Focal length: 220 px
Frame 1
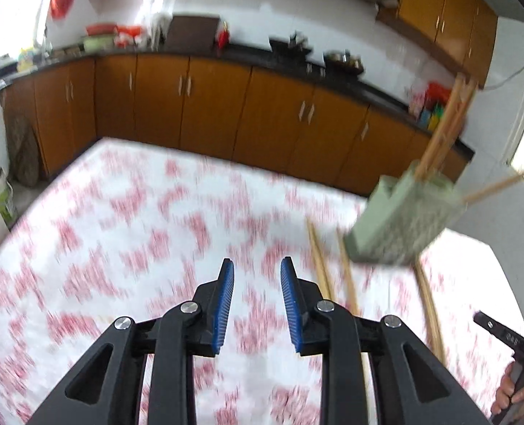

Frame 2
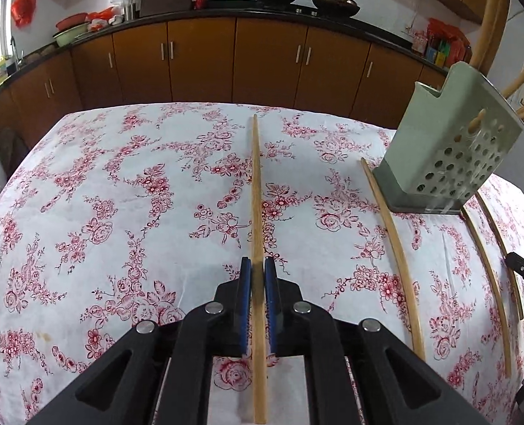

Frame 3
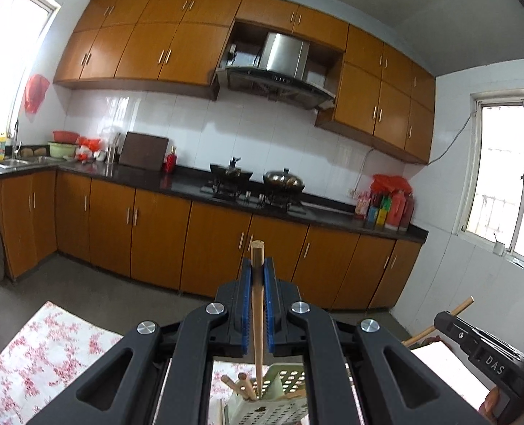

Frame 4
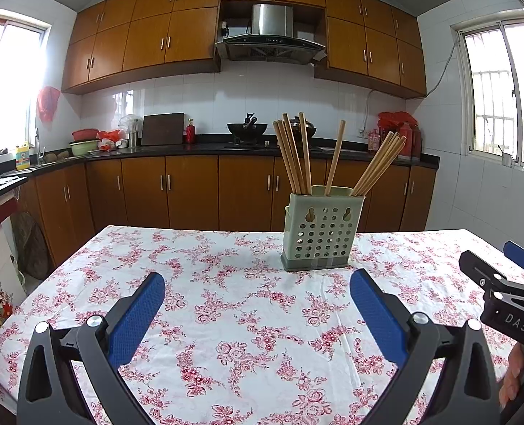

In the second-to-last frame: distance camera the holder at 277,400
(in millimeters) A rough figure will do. 204 mm
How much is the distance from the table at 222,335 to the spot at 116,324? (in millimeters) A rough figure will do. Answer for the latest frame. 205 mm
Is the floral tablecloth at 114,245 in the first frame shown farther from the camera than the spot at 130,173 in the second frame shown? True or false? True
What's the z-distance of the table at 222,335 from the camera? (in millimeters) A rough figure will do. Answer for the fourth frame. 240 mm
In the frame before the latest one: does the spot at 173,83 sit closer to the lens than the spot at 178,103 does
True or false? True
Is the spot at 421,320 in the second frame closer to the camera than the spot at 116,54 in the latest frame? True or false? True
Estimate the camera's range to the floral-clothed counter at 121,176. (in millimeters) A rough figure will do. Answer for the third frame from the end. 164 mm
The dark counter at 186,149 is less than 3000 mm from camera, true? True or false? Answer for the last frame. True
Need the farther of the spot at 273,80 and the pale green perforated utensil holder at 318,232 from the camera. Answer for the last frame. The spot at 273,80
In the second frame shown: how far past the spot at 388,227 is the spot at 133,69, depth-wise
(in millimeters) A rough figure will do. 805 mm
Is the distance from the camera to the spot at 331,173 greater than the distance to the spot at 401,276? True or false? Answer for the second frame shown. True
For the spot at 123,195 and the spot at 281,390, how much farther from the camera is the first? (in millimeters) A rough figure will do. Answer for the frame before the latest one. 976 mm
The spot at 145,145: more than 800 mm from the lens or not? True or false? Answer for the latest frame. True
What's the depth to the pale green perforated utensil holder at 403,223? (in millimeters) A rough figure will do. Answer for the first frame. 226 mm
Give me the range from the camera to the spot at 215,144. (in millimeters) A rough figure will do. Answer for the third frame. 1756 mm
